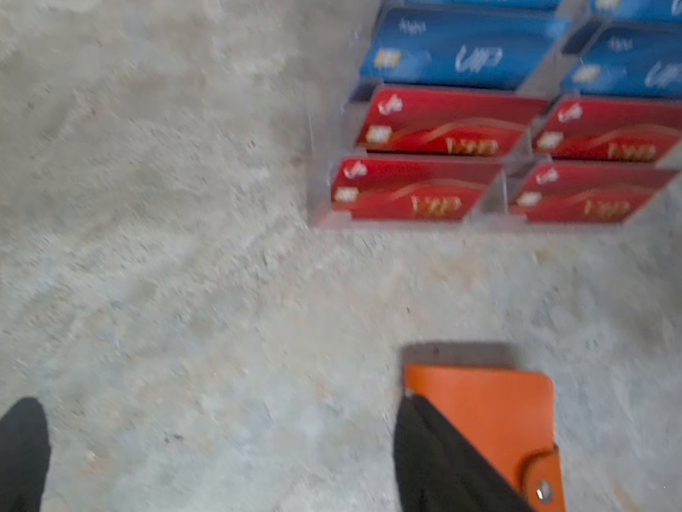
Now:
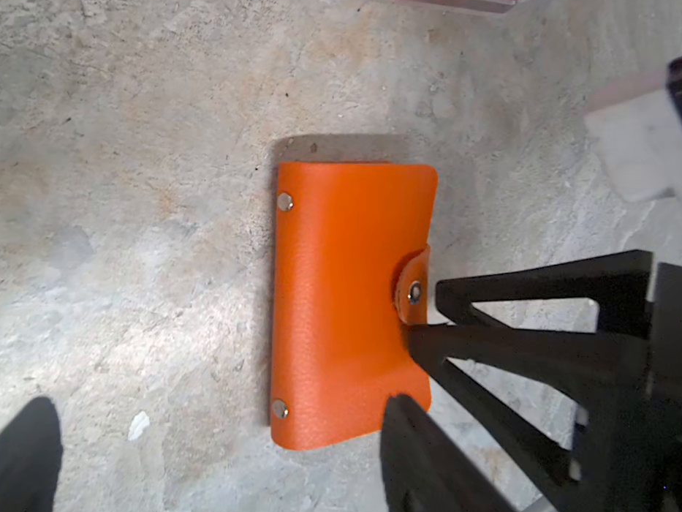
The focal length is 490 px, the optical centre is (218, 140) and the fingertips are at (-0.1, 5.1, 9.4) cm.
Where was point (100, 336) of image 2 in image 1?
[277, 486]
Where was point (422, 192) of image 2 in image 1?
[540, 397]
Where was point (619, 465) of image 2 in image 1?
out of view
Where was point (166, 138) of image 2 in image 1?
[318, 342]
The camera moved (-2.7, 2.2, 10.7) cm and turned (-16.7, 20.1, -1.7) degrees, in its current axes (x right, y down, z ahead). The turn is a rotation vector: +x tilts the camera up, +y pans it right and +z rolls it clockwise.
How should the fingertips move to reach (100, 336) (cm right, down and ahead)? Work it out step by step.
Same point in image 1: (277, 486)
Lens distortion: small, but non-square pixels can throw off triangulation
Depth ≈ 16.6 cm
Right of the camera ≈ -4.0 cm
Down from the camera ≈ 6.2 cm
From the fingertips = (right, down, depth) - fingertips = (-4.0, 6.2, 16.6) - (-0.1, 5.1, 9.4) = (-3.9, 1.1, 7.2) cm
Between the fingers? no
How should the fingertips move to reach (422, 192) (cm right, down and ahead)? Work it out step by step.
Same point in image 1: (540, 397)
Lens distortion: small
Without the rotation = (540, 397) rotated by (16.7, -20.1, 1.7) degrees = (311, 218)
Shift in x = 311 - 422 = -111 px
Pixels from centre = 311 - 218 = 93 px
Depth = (focal length * move right - pixels from centre * move ahead) / shift = (490 * (-2.7) - 93 * 10.7) / (-111) = (-1323 - 995.1) / (-111) = -2318.1 / (-111) = 20.9 cm
Right of the camera = (x - centre x) * depth / focal length = (422 - 218) * 20.9 / 490 = 8.7 cm
Down from the camera = (y - centre y) * depth / focal length = (192 - 140) * 20.9 / 490 = 2.2 cm
From the fingertips = (right, down, depth) - fingertips = (8.7, 2.2, 20.9) - (-0.1, 5.1, 9.4) = (8.8, -2.9, 11.5) cm
Between the fingers? no
